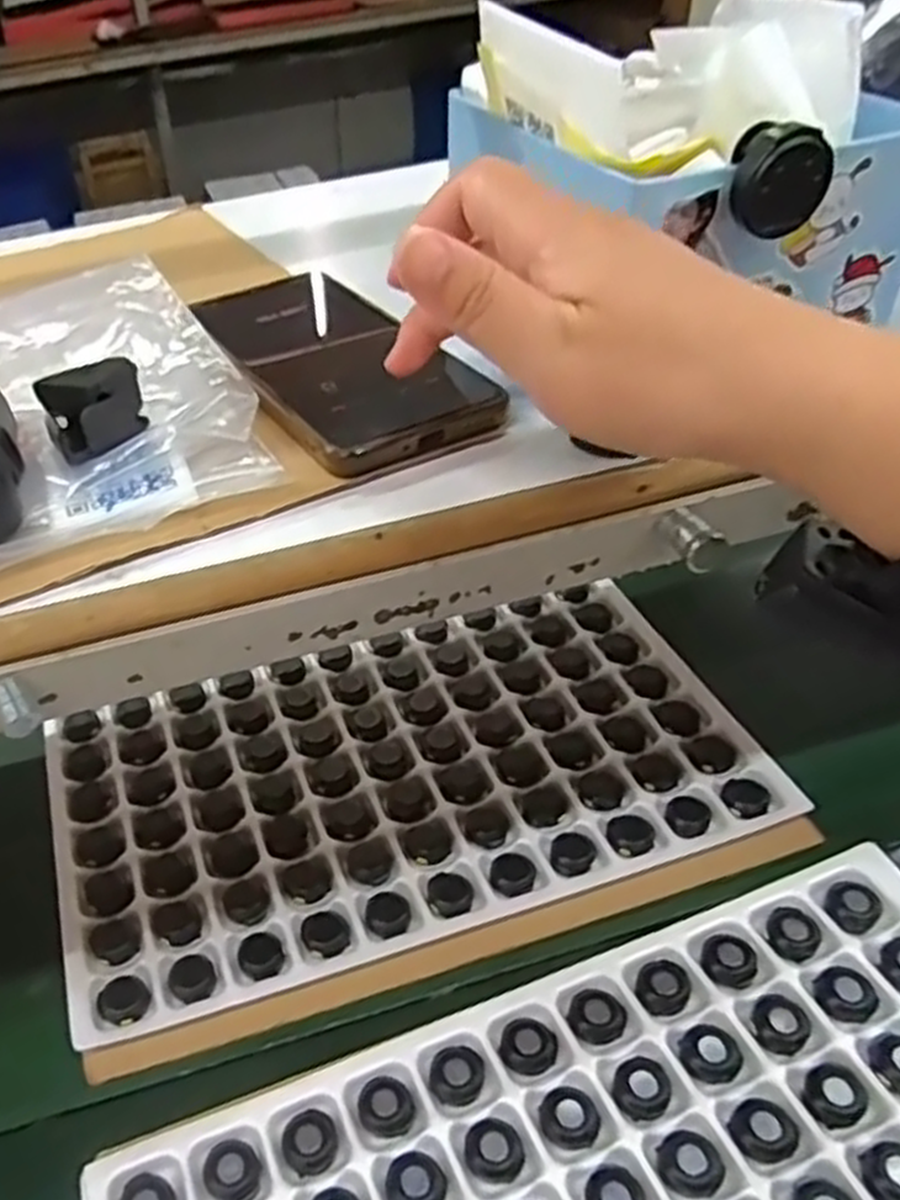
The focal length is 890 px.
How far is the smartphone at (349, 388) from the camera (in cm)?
37.5
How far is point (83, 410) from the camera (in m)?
0.34
